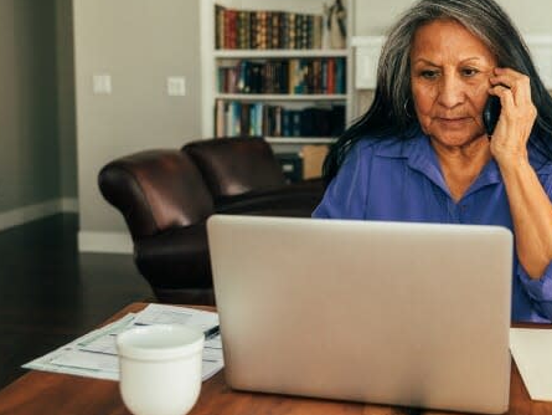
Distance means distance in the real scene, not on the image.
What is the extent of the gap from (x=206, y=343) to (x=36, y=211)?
20.9ft

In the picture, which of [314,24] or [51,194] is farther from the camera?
[51,194]

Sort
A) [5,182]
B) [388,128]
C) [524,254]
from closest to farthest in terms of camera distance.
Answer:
[524,254]
[388,128]
[5,182]

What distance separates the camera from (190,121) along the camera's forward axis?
5754 millimetres

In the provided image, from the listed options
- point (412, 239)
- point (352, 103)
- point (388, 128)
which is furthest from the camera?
point (352, 103)

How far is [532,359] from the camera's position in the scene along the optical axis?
1148mm

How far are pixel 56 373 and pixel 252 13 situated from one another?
16.3 feet

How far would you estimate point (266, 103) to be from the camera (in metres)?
6.12

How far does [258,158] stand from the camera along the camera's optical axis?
15.4ft

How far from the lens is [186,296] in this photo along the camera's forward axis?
11.5 ft

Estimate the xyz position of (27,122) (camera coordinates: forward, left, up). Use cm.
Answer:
(717, 216, 74)

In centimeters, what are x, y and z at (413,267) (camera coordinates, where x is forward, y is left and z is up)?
(89, -15, -7)

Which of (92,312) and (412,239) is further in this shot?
(92,312)

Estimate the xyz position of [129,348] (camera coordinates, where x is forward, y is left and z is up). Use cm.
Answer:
(92, 16, -16)

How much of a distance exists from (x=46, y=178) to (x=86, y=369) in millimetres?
6627

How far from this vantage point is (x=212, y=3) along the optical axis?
19.0 feet

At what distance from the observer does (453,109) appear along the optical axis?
1.48 meters

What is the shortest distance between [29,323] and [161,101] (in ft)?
7.38

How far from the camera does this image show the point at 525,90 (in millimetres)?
1353

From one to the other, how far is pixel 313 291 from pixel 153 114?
5001 millimetres

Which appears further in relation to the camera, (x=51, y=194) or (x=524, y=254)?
(x=51, y=194)

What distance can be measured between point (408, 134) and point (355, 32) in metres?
3.93

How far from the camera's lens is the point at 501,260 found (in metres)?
0.87
